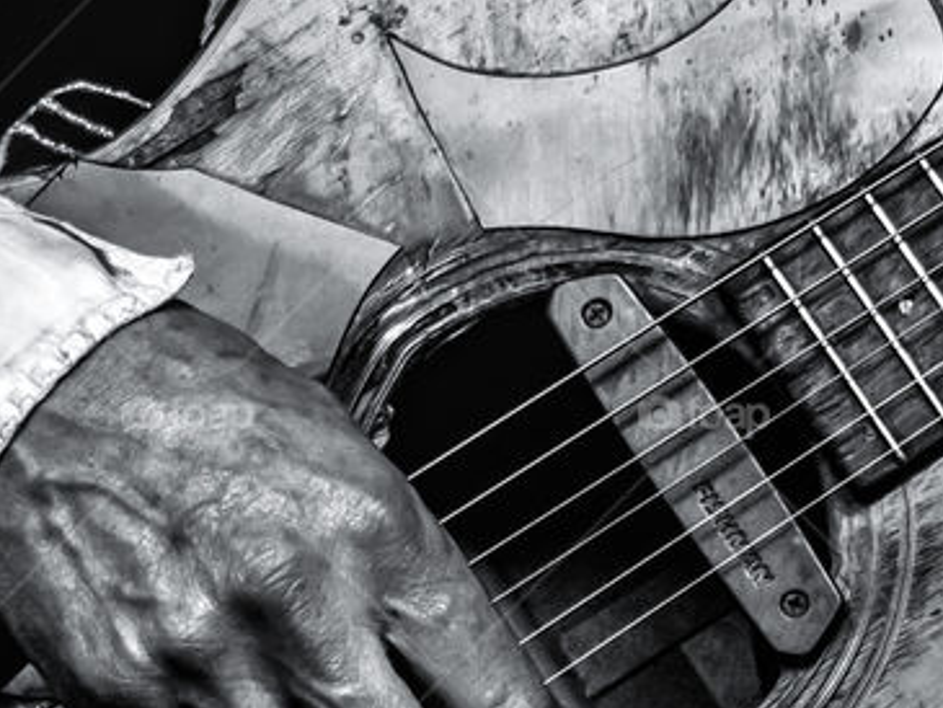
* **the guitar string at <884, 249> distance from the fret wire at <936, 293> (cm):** 1.5
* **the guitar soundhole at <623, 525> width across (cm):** 10.7
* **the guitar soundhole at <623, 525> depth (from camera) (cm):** 72.3
